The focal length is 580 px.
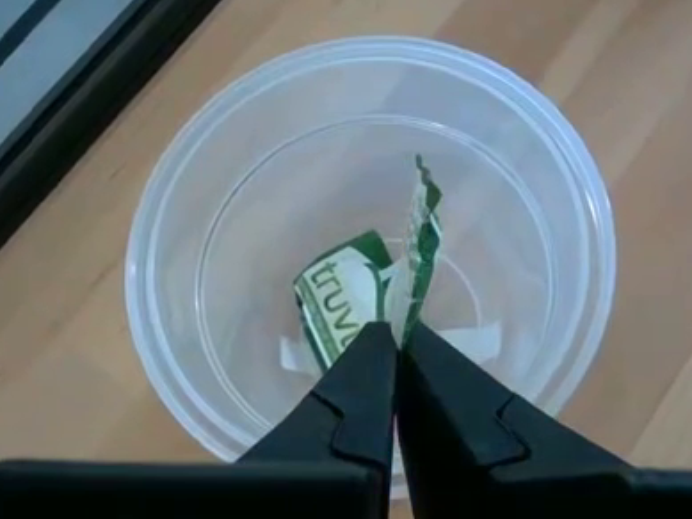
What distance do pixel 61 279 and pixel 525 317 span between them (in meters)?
0.18

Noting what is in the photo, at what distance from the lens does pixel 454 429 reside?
0.07 meters

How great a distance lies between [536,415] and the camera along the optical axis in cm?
6.8

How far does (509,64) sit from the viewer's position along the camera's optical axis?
22.9 cm

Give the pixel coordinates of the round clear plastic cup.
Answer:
(175, 192)

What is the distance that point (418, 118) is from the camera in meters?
0.16

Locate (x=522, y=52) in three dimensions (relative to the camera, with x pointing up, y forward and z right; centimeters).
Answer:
(8.3, 23.0, 7.0)

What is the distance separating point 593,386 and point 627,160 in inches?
3.24

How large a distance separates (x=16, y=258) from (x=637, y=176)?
0.810 feet

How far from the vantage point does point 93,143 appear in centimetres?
25.0

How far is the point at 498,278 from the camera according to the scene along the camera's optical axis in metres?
0.20

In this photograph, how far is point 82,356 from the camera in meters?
0.22

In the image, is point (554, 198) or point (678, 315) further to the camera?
point (678, 315)

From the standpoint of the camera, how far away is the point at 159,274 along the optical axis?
0.434ft

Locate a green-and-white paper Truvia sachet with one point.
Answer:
(374, 287)

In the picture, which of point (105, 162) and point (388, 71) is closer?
point (388, 71)

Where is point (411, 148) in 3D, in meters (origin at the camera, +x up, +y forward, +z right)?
(0.033, 0.171, 0.019)

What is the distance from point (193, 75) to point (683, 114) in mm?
198

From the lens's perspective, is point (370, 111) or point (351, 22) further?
point (351, 22)
